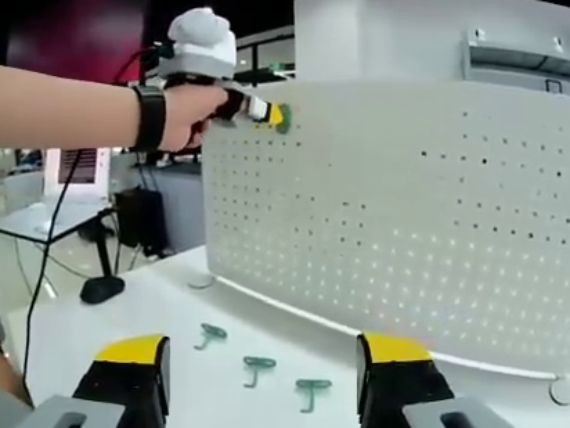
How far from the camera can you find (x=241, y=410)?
0.28m

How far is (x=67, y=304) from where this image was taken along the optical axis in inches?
16.85

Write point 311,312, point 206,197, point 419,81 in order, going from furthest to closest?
point 206,197 > point 311,312 > point 419,81

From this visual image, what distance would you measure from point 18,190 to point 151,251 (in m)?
2.24

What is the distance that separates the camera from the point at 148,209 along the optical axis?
8.021ft

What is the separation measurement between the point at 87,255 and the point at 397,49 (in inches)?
141.13

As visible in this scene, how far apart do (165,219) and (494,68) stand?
3.33 metres

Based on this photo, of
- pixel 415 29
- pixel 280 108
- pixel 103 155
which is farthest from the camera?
pixel 415 29

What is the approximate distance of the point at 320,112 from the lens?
38.5cm

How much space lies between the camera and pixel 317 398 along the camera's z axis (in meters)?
0.30

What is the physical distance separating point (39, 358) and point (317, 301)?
0.46 meters

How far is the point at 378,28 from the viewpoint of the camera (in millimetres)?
2351

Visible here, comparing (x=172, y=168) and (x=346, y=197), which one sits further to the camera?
(x=172, y=168)

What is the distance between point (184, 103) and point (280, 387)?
340 mm

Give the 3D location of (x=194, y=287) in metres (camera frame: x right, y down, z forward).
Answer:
(-0.180, 0.149, 0.555)

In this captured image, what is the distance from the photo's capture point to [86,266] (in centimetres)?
213.1

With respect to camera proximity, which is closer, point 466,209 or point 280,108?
point 466,209

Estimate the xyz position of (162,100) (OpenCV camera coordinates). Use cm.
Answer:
(-10.2, -9.6, 21.8)

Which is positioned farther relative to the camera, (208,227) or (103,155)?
(103,155)

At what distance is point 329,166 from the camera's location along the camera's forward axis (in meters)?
0.40

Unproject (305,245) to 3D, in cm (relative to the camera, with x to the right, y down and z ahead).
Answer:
(3.1, 4.9, 44.8)

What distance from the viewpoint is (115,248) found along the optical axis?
255.1cm

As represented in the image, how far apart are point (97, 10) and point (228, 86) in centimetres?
58.2
